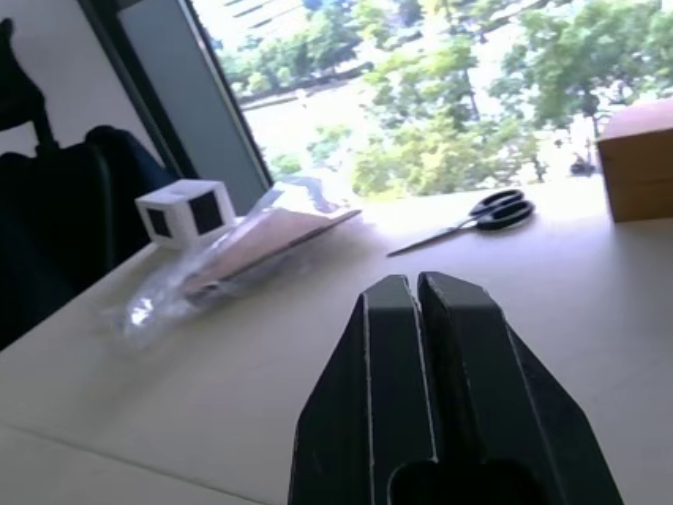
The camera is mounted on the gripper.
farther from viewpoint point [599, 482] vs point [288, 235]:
Point [288, 235]
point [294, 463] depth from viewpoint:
63mm
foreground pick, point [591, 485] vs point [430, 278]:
Point [591, 485]
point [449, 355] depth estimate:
72mm
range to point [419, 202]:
618mm
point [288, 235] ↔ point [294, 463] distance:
565mm
